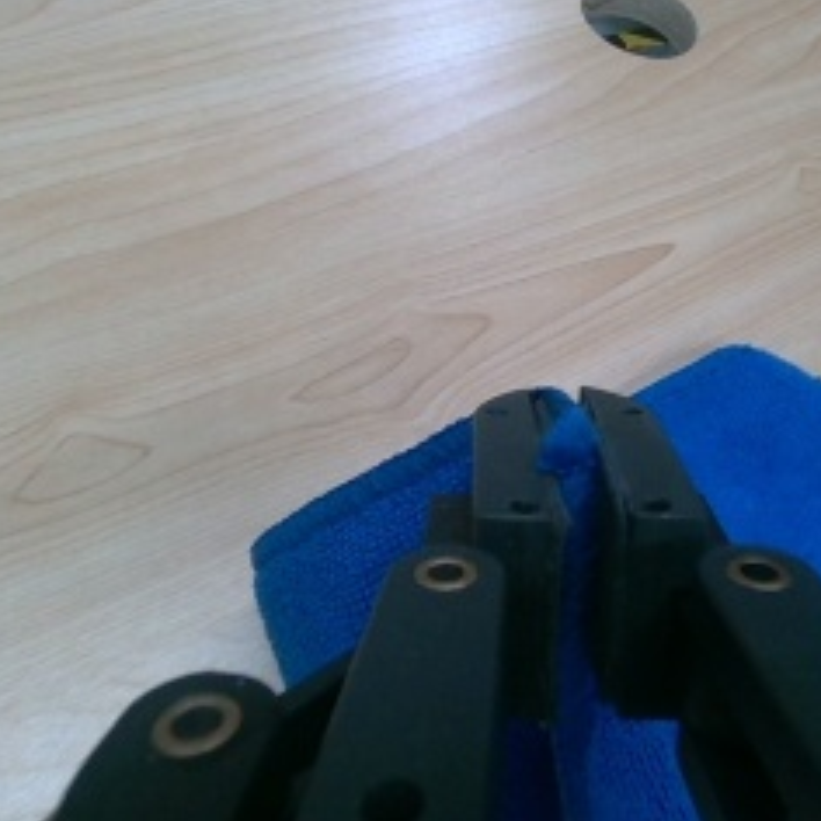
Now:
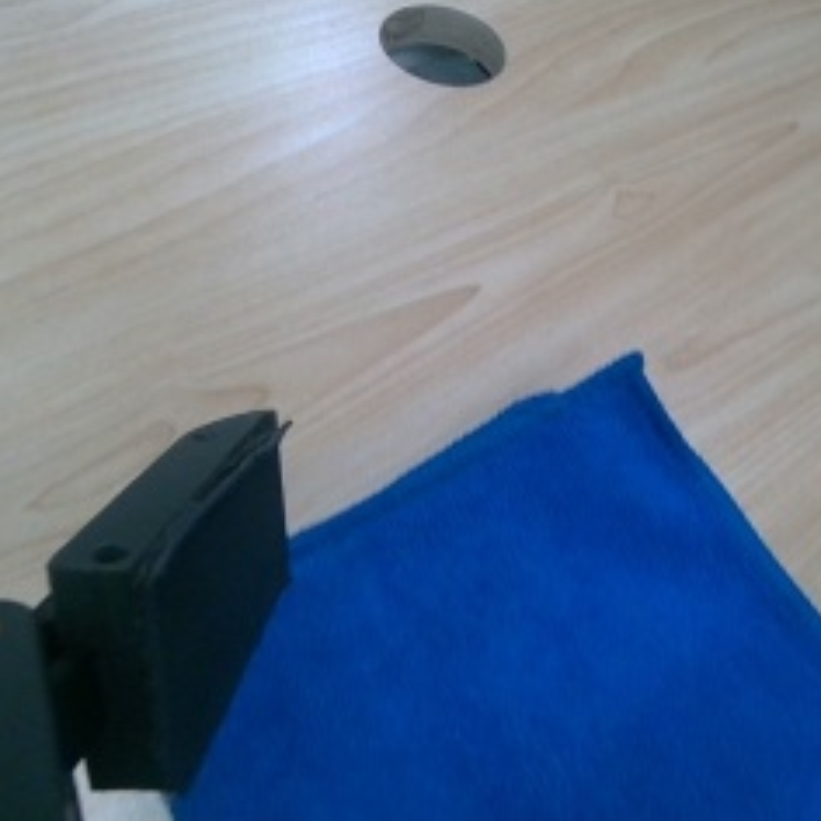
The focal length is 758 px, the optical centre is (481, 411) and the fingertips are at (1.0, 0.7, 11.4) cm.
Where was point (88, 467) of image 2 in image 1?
[340, 370]
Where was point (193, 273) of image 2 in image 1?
[422, 209]
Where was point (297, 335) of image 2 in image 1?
[514, 273]
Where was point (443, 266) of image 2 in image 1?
[641, 223]
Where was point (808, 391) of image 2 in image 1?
out of view
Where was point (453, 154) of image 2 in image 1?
[649, 122]
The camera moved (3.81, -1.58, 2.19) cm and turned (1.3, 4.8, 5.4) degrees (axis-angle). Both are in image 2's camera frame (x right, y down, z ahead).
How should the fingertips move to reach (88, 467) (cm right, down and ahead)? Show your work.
In image 1: (340, 370)
Lens distortion: small
Without the rotation = (340, 370) rotated by (-1.3, -4.8, -5.4) degrees = (271, 403)
Parallax in x = 271 - 88 = 183 px
Pixels from centre = 271 - 481 = -210 px
Depth = (focal length * move right - pixels from centre * move ahead) / parallax = (758 * 3.81 - (-210) * 2.19) / 183 = (2887.98 - (-459.9)) / 183 = 3347.88 / 183 = 18.3 cm
Right of the camera = (x - centre x) * depth / focal length = (88 - 481) * 18.3 / 758 = -9.5 cm
Down from the camera = (y - centre y) * depth / focal length = (467 - 411) * 18.3 / 758 = 1.4 cm
From the fingertips = (right, down, depth) - fingertips = (-9.5, 1.4, 18.3) - (1.0, 0.7, 11.4) = (-10.5, 0.7, 6.9) cm
Between the fingers? no
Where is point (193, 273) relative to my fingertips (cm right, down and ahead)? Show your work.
In image 1: (422, 209)
Lens distortion: small
Without the rotation = (422, 209) rotated by (-1.3, -4.8, -5.4) degrees = (340, 235)
Parallax in x = 340 - 193 = 147 px
Pixels from centre = 340 - 481 = -141 px
Depth = (focal length * move right - pixels from centre * move ahead) / parallax = (758 * 3.81 - (-141) * 2.19) / 147 = (2887.98 - (-308.79)) / 147 = 3196.77 / 147 = 21.7 cm
Right of the camera = (x - centre x) * depth / focal length = (193 - 481) * 21.7 / 758 = -8.2 cm
Down from the camera = (y - centre y) * depth / focal length = (273 - 411) * 21.7 / 758 = -4.0 cm
From the fingertips = (right, down, depth) - fingertips = (-8.2, -4.0, 21.7) - (1.0, 0.7, 11.4) = (-9.2, -4.7, 10.3) cm
Between the fingers? no
